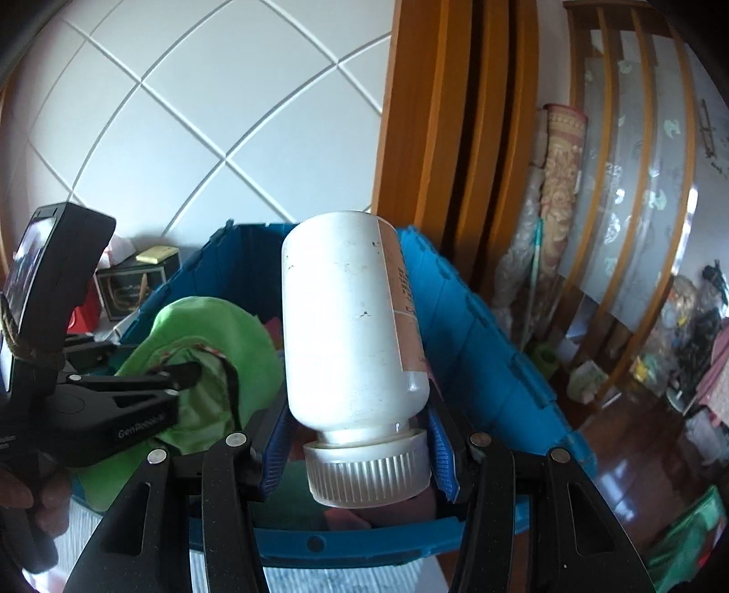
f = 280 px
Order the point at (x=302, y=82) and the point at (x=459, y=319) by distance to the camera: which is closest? the point at (x=459, y=319)
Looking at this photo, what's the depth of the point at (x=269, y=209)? approximately 0.760 m
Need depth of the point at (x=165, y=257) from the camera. approximately 0.644 m
